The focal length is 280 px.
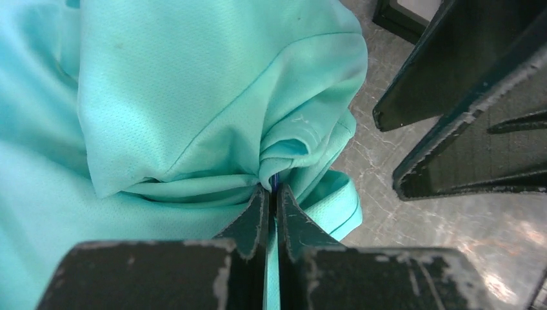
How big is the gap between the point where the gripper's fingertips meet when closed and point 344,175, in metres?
0.045

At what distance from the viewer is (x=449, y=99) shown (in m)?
0.136

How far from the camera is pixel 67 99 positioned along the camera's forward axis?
143 mm

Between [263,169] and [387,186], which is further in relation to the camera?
[387,186]

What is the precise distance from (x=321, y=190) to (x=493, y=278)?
204 mm

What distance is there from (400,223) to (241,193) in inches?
5.75

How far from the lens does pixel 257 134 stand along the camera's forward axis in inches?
5.22

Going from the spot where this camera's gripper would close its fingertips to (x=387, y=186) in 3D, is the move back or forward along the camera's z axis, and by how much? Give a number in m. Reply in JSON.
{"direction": "forward", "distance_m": 0.074}

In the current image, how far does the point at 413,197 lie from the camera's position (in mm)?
103

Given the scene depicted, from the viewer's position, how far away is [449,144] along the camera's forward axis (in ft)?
0.291

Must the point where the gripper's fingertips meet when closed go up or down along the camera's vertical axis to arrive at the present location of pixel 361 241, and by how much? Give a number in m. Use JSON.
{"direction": "down", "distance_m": 0.047}

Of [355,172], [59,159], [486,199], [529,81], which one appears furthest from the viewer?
[486,199]

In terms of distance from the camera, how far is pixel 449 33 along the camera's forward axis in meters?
0.122

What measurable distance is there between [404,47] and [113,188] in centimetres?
24.6

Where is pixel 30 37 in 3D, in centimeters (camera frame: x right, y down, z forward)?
(-12.4, -5.9, 13.9)

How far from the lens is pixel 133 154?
11.9cm

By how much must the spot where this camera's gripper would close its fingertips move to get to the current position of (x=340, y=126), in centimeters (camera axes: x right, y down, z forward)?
(4.0, -3.7, 2.3)

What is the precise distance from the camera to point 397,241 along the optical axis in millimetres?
219

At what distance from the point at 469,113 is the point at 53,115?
0.600 feet

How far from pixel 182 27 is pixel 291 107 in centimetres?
6.2

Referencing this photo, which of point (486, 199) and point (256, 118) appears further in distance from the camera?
point (486, 199)

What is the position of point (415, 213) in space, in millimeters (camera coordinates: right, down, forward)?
(113, 47, 228)

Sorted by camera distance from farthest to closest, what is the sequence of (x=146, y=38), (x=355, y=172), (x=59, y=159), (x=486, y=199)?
(x=486, y=199)
(x=355, y=172)
(x=59, y=159)
(x=146, y=38)

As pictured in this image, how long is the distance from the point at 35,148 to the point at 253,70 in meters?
0.118

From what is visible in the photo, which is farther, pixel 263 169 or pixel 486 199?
pixel 486 199

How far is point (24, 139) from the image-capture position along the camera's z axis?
14.1 cm

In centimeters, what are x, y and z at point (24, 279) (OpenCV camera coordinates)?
(-12.6, 6.2, 13.8)
